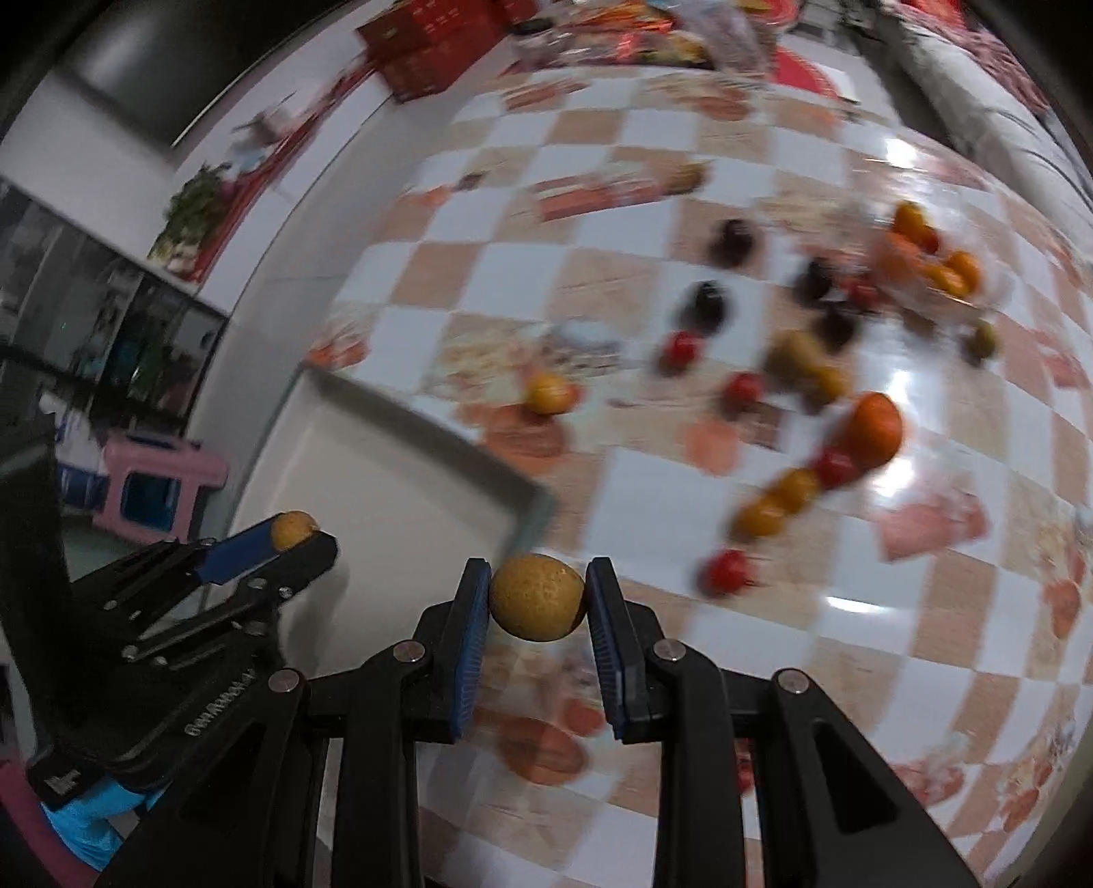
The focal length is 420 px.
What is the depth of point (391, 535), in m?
0.24
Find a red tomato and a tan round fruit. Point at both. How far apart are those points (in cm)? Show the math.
Red tomato: pixel (833, 466), depth ≈ 16.5 cm
Tan round fruit: pixel (537, 596), depth ≈ 10.0 cm
Gap in the image plane ≈ 14.5 cm
Depth gap = 16.5 - 10.0 = 6.5 cm
Distance = sqrt(gap in the image plane^2 + depth gap^2) = sqrt(14.5^2 + 6.5^2) = 15.9 cm
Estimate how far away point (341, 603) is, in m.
0.24
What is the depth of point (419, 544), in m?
0.24
